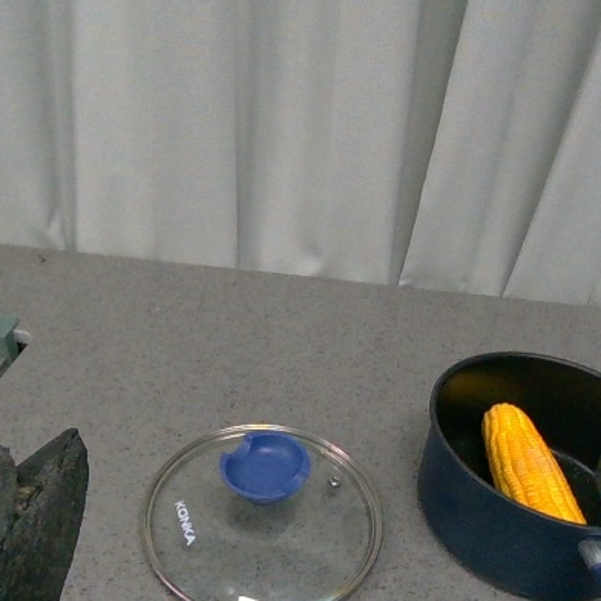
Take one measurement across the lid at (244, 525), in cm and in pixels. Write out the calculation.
Physical size ≈ 16.7 cm
Opposite edges: (143, 525), (380, 525)
Size in pixels = 380 - 143 = 237 px
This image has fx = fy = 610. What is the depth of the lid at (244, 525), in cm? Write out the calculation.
Depth = focal length × physical size / size in pixels = 610 × 16.7 / 237 = 43.0 cm
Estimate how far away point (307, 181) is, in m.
0.687
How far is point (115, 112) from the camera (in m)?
0.662
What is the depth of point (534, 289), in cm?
72.2
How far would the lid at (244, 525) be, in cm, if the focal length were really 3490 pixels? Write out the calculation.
Depth = focal length × physical size / size in pixels = 3490 × 16.7 / 237 = 245.9 cm
